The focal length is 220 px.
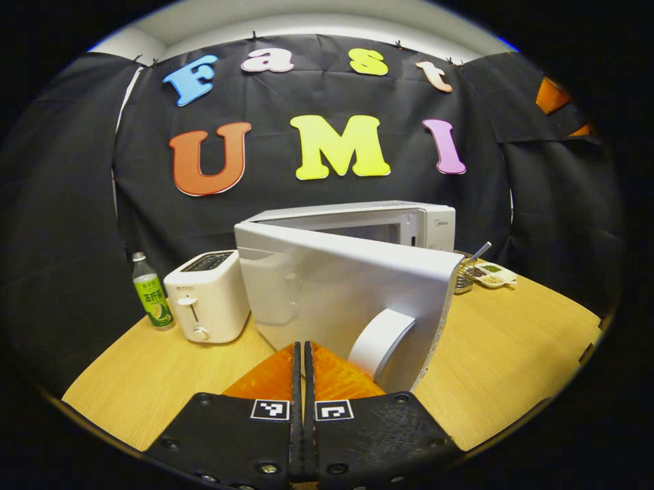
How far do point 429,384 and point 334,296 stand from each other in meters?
0.243

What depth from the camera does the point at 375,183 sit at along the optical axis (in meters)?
0.756

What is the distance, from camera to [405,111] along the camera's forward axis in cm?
70.6

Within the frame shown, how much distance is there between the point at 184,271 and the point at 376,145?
0.769 m

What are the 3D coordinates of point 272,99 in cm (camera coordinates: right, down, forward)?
(-18.8, -61.8, 62.0)

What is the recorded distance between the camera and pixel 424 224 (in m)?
0.367

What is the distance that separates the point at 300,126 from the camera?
666 mm

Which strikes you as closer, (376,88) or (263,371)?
(263,371)

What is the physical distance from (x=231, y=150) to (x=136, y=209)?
41.8cm

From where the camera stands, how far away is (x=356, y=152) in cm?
72.3

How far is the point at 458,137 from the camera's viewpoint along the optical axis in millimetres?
734

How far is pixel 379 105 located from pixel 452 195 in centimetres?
52.0

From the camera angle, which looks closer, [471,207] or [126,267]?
[126,267]

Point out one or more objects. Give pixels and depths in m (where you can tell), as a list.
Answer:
- wooden table (509, 347)
- metal utensil holder (465, 275): 0.480 m
- curved white handle (383, 340): 0.112 m
- small divided dish (495, 274)
- green-labelled bottle (151, 299): 0.332 m
- white microwave (420, 228): 0.381 m

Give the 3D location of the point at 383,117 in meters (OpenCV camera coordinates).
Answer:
(0.236, -0.574, 0.708)

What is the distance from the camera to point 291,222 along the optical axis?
341 millimetres

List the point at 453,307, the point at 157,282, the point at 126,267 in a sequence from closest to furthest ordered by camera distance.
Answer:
the point at 157,282, the point at 453,307, the point at 126,267

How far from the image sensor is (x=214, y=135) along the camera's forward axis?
59.3cm
